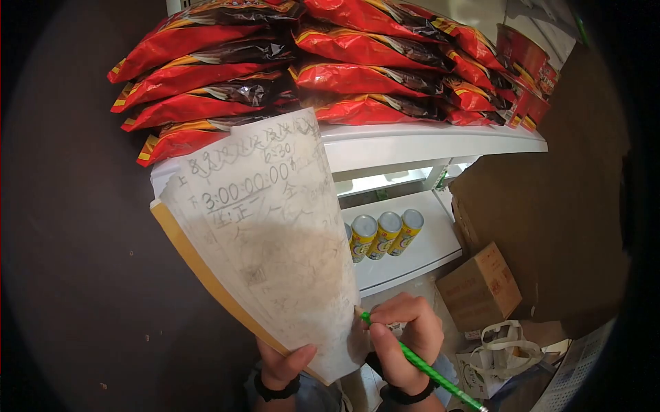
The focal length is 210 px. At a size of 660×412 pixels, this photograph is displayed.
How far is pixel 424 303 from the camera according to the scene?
129 mm

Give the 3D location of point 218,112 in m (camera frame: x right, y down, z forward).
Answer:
(-0.086, -0.081, 0.161)

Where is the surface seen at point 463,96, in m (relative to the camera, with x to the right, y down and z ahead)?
(0.174, -0.125, 0.178)

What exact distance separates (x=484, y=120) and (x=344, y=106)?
0.249 meters

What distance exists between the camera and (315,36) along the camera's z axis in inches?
5.01

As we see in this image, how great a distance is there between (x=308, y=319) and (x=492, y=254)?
2.490 feet

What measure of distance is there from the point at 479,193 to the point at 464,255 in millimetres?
291

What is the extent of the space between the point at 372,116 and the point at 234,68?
144 millimetres

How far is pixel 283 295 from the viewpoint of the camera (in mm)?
124

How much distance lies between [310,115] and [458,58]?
20.0 centimetres

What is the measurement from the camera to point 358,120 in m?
0.204

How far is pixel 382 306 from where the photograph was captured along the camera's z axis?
15.4 centimetres

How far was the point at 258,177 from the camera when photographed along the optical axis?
9.6cm

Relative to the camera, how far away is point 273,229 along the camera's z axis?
0.350 feet

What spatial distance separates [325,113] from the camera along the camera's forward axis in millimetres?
180

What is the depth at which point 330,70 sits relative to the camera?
154mm

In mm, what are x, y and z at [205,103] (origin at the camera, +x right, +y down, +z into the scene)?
(-95, -87, 150)
